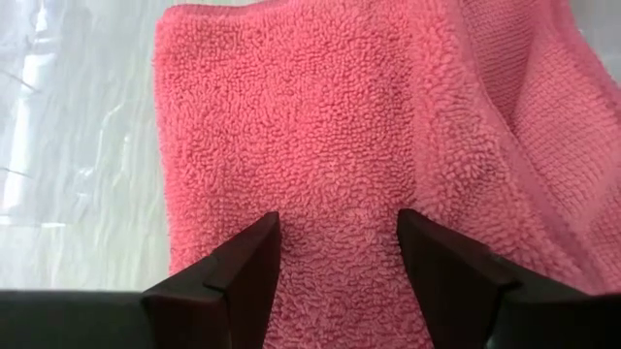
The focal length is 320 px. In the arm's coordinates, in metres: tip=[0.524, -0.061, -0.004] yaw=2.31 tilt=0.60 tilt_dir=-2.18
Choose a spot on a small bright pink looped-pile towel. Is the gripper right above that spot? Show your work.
Small bright pink looped-pile towel: pixel (352, 110)
Going straight down, the gripper lands at: (342, 232)
Offset right in the image ≈ 0.005 m
Offset up in the image ≈ 0.046 m
Image right, in the arm's axes = (cos(yaw), sin(yaw)) = (cos(2.31), sin(2.31)) = (-0.674, 0.739)
Image up, in the arm's axes = (-sin(yaw), cos(yaw)) = (-0.739, -0.674)
Move = offset right × image right + offset up × image up = 0.005 × (-0.674, 0.739) + 0.046 × (-0.739, -0.674) = (-0.037, -0.027) m
Target = tip + move = (0.524, -0.061) + (-0.037, -0.027) = (0.487, -0.088) m
Distance to move = √((-0.037)² + (-0.027)²) = 0.046 m
Lined up (within 0.02 m)? 0.046 ≥ 0.02, so no
